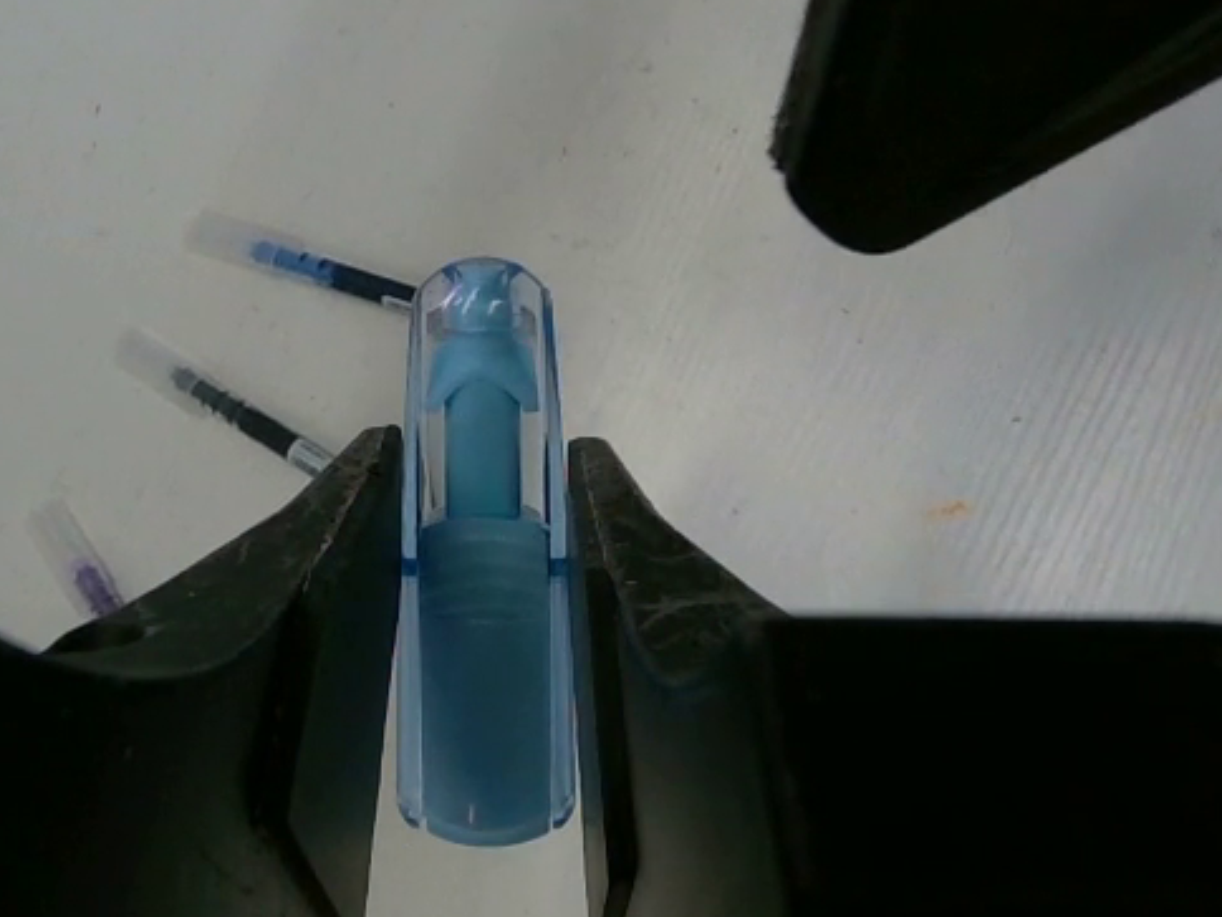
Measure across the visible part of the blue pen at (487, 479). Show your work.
True size ≈ 8.4 cm
Edge pixels: (487, 261), (487, 845)
Size in pixels = 845 − 261 = 584 px
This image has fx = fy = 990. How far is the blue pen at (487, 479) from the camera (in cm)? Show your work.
Distance = focal length × true size / size in pixels = 990 × 8.4 / 584 = 14.2 cm
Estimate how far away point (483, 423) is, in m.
0.139
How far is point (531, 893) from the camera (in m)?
0.301
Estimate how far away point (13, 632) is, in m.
0.359
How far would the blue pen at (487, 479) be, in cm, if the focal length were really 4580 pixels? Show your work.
Distance = focal length × true size / size in pixels = 4580 × 8.4 / 584 = 65.9 cm
